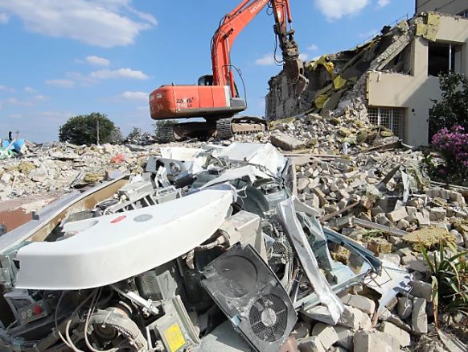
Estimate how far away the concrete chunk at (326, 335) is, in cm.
261.9
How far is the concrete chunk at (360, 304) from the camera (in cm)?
294.1
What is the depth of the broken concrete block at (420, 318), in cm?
296.9
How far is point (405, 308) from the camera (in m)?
3.076
